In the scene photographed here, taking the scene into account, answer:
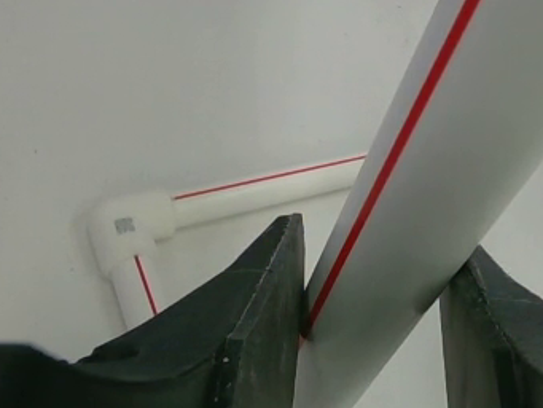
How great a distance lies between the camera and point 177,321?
92mm

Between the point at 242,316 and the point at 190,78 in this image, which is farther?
the point at 190,78

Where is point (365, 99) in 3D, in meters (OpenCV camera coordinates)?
(0.083, -0.092, 0.538)

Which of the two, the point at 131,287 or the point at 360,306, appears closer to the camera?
the point at 360,306

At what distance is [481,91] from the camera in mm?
76

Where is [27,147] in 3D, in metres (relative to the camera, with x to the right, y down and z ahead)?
(-0.161, -0.039, 0.444)

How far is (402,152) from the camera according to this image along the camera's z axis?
3.59 inches

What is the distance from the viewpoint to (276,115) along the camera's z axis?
0.51 m

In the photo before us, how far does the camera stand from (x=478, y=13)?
7.1 cm

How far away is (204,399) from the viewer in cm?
6.7

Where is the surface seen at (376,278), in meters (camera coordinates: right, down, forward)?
(0.019, 0.013, 0.111)

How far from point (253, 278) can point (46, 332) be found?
0.970ft

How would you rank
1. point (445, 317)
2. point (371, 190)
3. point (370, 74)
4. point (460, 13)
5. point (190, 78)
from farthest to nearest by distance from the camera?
point (370, 74) → point (190, 78) → point (445, 317) → point (371, 190) → point (460, 13)

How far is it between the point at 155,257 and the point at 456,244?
1.043 ft

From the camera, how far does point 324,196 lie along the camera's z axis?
46.6 centimetres

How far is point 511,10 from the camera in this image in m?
0.07

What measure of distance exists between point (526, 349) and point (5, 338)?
345 millimetres

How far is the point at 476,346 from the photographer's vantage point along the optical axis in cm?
8.7

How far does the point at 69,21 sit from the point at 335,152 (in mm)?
241

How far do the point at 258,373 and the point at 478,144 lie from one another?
0.151 ft

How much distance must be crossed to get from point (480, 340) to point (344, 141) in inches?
16.73

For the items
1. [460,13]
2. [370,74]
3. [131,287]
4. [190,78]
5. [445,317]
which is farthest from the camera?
[370,74]

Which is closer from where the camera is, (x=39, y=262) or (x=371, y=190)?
(x=371, y=190)
